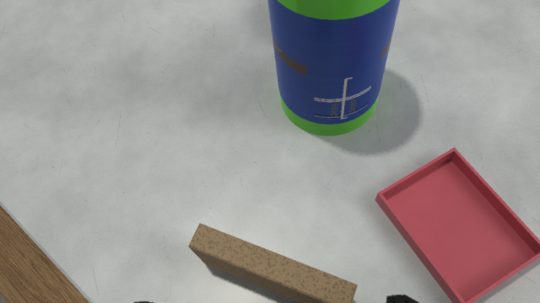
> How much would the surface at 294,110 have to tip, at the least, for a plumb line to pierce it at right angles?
89 degrees
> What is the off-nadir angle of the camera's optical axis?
28 degrees
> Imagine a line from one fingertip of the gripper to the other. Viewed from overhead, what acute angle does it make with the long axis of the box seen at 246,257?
24 degrees
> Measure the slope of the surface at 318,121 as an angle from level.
89 degrees
